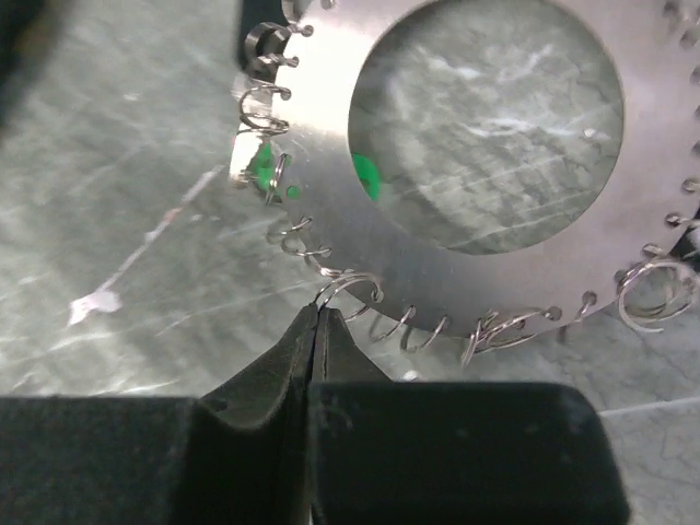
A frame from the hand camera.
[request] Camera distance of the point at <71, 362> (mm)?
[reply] 234 mm
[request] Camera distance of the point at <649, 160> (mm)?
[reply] 151 mm
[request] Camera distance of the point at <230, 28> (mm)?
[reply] 185 mm
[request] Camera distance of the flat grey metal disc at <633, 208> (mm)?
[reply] 154 mm
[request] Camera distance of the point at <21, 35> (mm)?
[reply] 198 mm
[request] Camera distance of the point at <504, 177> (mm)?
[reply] 169 mm
